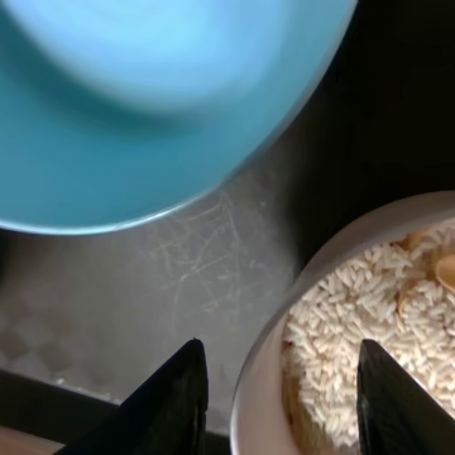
Question: Give the lateral move that would center the gripper on the blue bowl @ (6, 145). Measure in metres. Use a full sentence.
Answer: The lateral move that lines the hand up with the blue bowl is 0.065 meters to the left.

Question: Suppose you drive the end effector forward by 0.04 meters. Would you still come up short of the blue bowl?
Answer: nope

Question: In the gripper's own frame, where vertically is the blue bowl compared with the gripper's line of pointing (metres)? Use a full sentence.
Answer: According to the wrist camera, the blue bowl sits relative to the claw's center line at 0.048 meters up.

